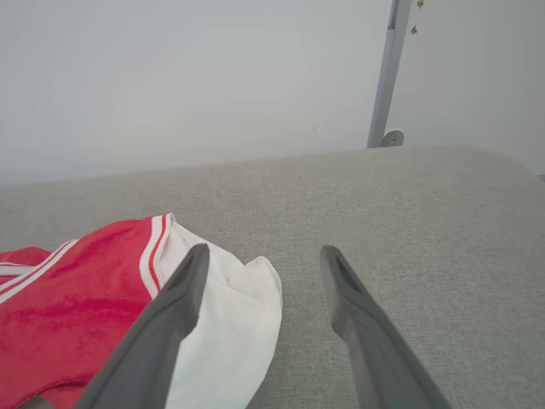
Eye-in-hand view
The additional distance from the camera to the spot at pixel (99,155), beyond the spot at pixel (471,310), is 0.298 m.
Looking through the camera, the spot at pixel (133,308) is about 0.187 m away.
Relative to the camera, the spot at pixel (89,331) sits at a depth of 0.172 m.
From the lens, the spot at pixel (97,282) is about 0.196 m away.
